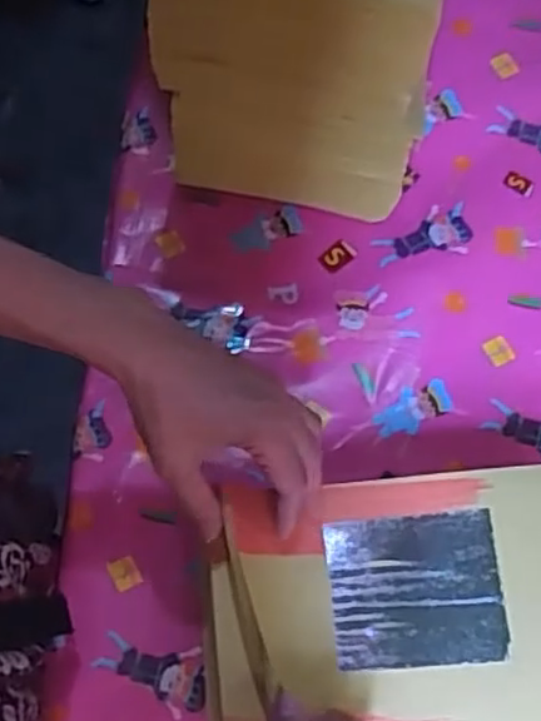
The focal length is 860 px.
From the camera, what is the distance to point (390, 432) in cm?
61.2

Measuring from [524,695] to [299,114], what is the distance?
0.378 m

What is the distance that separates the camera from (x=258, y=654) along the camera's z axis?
467mm

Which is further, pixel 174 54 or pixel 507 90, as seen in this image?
pixel 507 90

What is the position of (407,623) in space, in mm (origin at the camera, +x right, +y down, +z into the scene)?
(81, 157, 499)

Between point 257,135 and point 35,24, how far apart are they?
123.9cm

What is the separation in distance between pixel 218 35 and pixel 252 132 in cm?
8.7

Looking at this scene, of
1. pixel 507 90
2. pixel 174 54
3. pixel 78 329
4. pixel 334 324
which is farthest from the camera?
pixel 507 90

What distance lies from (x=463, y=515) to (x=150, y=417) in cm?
20.4

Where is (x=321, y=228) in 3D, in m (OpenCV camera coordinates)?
(0.038, -0.099, 0.664)

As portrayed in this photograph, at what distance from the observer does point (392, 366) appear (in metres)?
0.625

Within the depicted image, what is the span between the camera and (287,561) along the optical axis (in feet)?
1.643

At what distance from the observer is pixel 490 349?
2.076ft

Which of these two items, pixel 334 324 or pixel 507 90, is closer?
pixel 334 324

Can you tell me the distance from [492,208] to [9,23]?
4.221 feet

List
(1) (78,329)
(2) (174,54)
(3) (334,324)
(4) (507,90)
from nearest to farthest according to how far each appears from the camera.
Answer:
(1) (78,329) → (2) (174,54) → (3) (334,324) → (4) (507,90)

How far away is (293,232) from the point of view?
663mm

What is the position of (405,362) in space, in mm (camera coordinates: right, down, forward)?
(97, 3, 626)

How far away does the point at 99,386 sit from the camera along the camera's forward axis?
0.607 metres

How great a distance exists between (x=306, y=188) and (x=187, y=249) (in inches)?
4.03

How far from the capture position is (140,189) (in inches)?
26.63

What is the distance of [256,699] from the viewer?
47.9 centimetres

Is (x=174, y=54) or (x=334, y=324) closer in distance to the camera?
(x=174, y=54)
